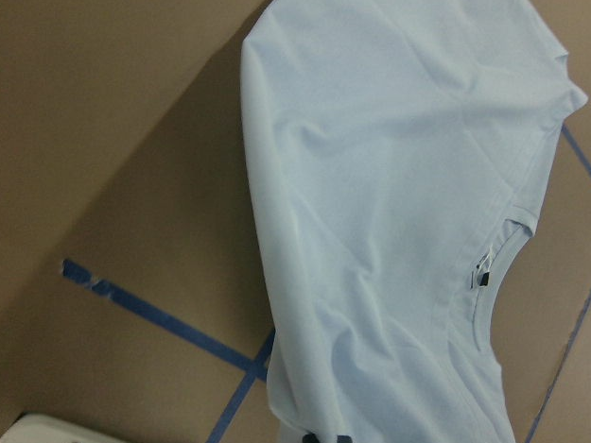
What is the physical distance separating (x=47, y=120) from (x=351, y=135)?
222 mm

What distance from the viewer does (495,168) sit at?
47.2 centimetres

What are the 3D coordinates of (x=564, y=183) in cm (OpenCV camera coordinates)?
(34.9, -4.9, 57.1)

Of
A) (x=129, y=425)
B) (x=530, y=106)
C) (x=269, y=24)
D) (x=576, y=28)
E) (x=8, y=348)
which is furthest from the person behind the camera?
(x=576, y=28)

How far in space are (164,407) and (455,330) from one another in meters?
0.28

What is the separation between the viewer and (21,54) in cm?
26.6

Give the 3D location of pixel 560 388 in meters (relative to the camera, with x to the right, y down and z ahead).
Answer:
(0.348, 0.220, 0.573)

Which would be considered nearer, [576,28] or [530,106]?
[530,106]

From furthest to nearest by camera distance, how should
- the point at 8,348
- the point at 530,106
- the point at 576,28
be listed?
the point at 576,28 → the point at 530,106 → the point at 8,348

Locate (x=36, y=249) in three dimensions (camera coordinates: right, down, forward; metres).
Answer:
(-0.163, 0.018, 0.276)

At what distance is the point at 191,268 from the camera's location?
12.83 inches

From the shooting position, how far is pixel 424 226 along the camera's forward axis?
0.42 m

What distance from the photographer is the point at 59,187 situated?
0.28 meters

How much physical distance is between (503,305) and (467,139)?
20.3 centimetres

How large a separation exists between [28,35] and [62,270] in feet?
0.48

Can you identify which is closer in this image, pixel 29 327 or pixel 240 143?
pixel 29 327

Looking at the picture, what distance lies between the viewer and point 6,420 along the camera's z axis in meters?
0.26

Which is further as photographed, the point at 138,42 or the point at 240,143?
the point at 240,143

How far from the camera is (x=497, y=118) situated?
0.47 meters

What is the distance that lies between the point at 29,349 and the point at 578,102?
624 mm

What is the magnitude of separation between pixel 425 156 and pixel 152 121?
9.95 inches

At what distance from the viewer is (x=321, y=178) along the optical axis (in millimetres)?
358

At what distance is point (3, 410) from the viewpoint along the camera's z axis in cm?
26.1
